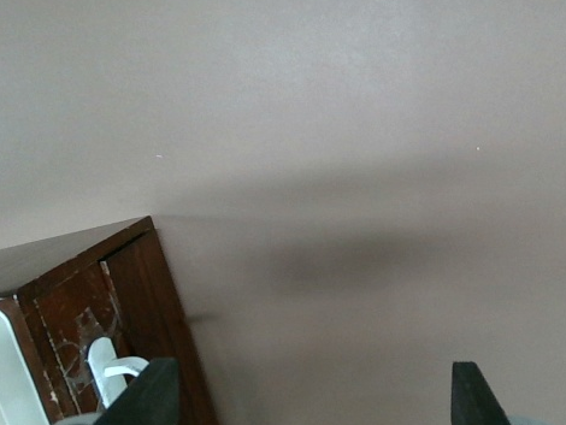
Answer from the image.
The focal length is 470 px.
Relative to the gripper's current aim, how far over and up or down is the white handle @ (107, 369)? (Unit: centimeters)
left: 16.8cm / down: 11.0cm
Please estimate how far the white handle @ (107, 369) lies ahead of the gripper tips along its pointing axis. (Unit: centimeters)
17.5cm
